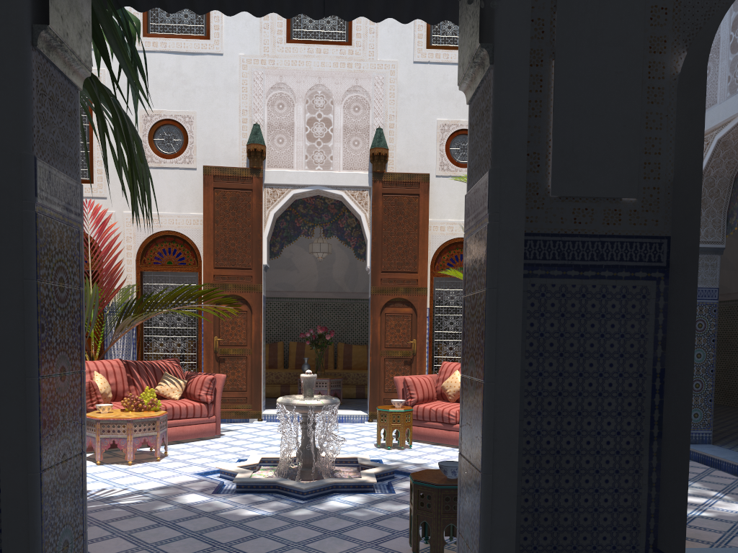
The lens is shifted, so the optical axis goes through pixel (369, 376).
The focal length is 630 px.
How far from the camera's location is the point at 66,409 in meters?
1.66

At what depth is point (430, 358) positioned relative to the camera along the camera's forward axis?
6.49 meters

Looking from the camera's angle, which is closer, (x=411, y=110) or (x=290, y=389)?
(x=411, y=110)

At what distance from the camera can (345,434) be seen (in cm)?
569

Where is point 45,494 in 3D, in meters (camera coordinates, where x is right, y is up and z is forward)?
(-0.79, -0.29, 1.55)

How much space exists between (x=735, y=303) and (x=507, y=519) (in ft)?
24.9

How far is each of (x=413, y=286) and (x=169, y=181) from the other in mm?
2628

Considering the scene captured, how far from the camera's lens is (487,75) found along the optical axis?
5.19ft

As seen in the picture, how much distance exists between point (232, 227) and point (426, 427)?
9.11 feet

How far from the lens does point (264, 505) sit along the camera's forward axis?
329cm

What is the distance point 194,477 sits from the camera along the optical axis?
3.91 metres

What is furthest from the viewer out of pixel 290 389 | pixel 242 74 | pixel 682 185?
pixel 290 389

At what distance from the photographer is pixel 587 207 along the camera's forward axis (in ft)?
6.01

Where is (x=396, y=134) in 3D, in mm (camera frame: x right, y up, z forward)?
(271, 2426, 6326)

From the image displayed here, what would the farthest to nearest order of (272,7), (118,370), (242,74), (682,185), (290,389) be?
(290,389) > (242,74) > (118,370) > (272,7) > (682,185)

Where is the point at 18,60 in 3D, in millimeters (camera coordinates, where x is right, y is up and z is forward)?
(-803, 725, 1446)

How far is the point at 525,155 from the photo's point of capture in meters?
1.53

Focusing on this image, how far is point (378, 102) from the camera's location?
20.7ft

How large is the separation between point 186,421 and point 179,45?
12.3 ft

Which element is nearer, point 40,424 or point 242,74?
point 40,424

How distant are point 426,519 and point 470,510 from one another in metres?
0.82

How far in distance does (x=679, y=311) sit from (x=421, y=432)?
3.63 m

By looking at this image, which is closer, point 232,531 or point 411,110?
point 232,531
